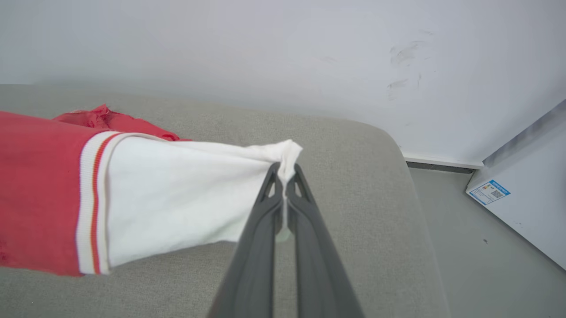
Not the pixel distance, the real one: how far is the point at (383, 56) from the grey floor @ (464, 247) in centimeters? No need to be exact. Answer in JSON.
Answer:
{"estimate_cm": 68}
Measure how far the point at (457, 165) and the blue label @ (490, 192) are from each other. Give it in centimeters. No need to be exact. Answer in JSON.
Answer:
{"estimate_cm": 14}
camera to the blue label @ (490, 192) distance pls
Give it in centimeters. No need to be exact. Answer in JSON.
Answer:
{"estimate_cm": 73}
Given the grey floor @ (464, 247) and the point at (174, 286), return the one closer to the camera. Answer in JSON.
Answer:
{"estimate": "point at (174, 286)"}
